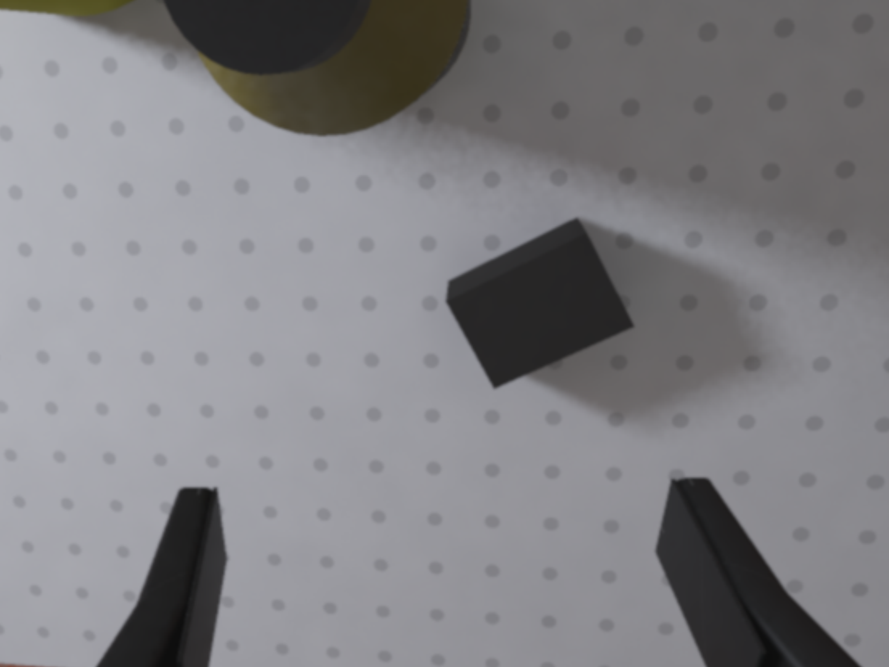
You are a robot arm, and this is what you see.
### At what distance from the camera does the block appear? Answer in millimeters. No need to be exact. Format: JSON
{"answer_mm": 254}

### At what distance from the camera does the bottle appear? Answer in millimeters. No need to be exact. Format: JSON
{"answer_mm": 112}

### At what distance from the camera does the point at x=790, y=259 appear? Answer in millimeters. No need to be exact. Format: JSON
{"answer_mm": 262}

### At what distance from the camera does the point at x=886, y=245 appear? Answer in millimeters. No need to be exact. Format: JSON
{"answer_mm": 256}

